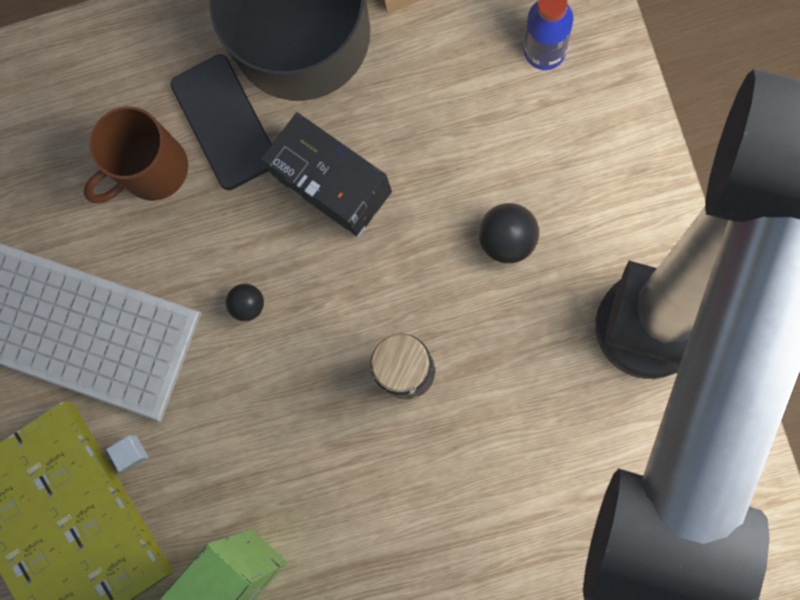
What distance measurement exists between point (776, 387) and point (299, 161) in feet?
2.087

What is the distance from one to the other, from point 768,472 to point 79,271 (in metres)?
0.794

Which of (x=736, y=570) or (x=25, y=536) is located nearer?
(x=736, y=570)

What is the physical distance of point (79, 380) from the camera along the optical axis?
1.175 meters

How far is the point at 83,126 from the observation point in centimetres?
123.7

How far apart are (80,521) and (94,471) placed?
5.5cm

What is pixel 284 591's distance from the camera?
3.746 feet

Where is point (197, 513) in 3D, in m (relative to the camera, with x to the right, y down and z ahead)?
(-0.224, 0.236, 1.161)

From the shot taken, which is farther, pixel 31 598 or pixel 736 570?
pixel 31 598

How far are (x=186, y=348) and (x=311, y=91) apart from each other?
324 millimetres

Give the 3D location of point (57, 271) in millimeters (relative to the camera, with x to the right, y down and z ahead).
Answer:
(-392, -33, 1199)

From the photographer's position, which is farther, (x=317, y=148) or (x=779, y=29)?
(x=779, y=29)

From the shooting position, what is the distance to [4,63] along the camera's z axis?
49.44 inches

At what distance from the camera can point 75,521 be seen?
1140mm

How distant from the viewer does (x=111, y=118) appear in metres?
1.142

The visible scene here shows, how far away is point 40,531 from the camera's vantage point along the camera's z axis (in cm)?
114.1

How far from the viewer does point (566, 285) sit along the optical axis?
1167 mm
